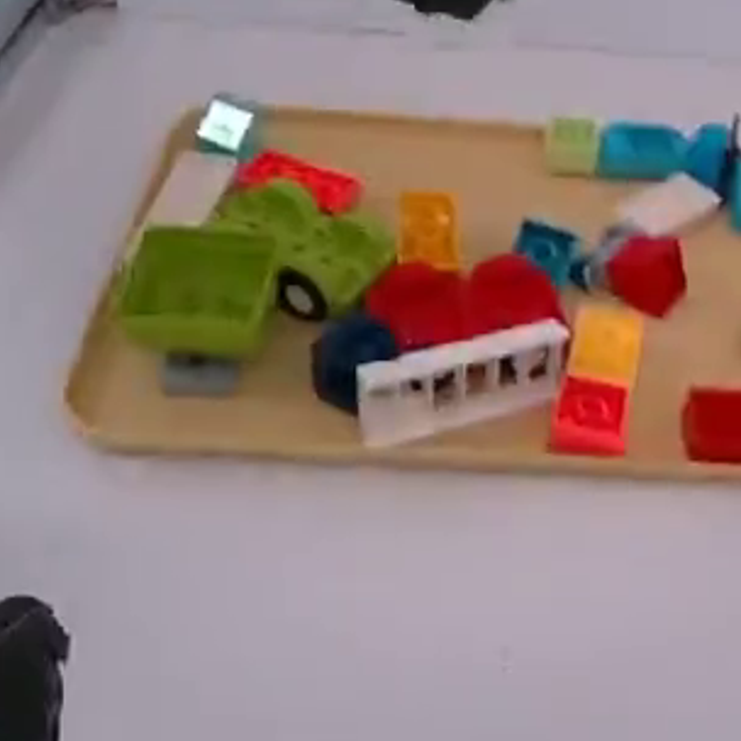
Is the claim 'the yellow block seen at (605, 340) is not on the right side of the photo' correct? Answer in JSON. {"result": "no"}
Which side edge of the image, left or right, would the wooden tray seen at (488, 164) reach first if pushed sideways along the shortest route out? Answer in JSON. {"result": "right"}
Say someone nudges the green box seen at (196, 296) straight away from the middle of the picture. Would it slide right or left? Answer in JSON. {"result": "left"}
